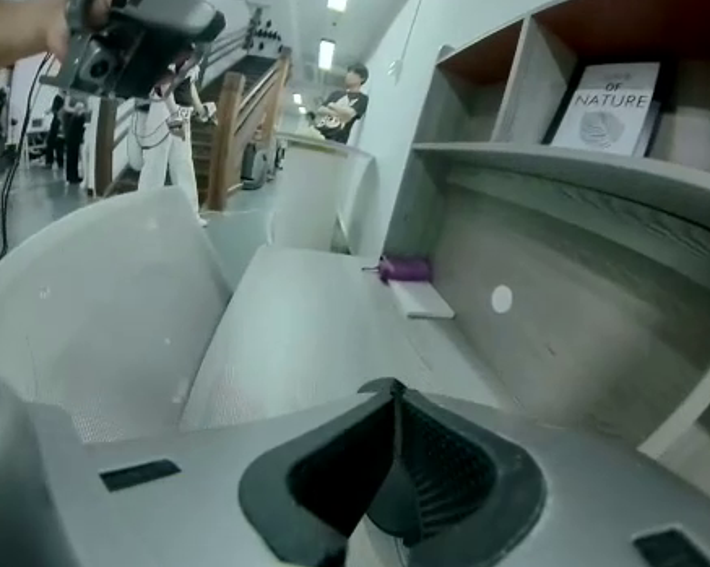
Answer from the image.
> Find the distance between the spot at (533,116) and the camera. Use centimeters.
23.9 cm
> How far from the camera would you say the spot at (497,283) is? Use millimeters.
399 mm
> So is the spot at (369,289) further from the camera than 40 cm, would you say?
yep
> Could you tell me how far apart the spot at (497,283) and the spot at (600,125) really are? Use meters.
0.300 m
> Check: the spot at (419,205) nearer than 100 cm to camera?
yep
